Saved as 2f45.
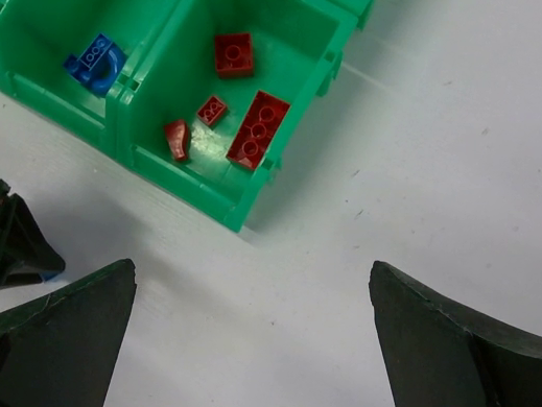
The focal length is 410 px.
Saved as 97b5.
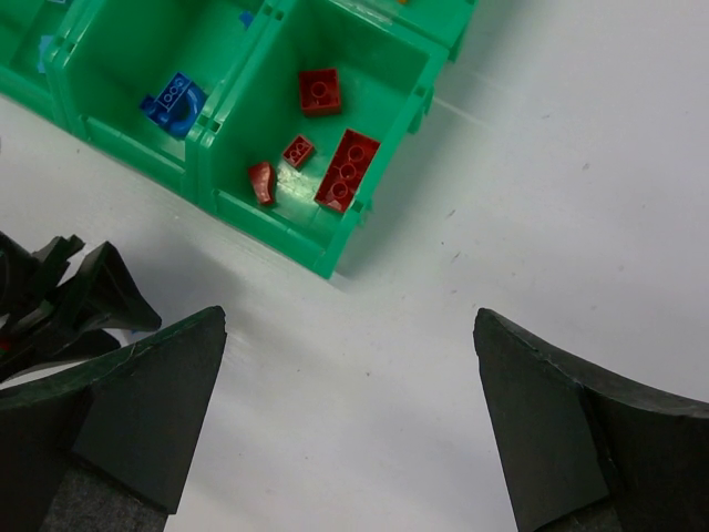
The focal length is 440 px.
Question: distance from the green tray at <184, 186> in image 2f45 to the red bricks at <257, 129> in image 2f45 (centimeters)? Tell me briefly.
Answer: Just about 7.9 cm.

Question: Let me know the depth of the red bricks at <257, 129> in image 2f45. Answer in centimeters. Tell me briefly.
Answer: That's 35.2 cm.

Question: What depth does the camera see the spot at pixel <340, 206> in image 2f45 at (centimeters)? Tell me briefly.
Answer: I'd estimate 36.6 cm.

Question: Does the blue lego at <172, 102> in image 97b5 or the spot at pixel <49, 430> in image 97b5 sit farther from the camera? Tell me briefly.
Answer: I think the blue lego at <172, 102> in image 97b5.

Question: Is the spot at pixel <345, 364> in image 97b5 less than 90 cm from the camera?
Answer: Yes

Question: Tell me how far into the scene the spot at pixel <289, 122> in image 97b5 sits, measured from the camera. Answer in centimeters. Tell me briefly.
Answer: Somewhere near 36.7 cm.

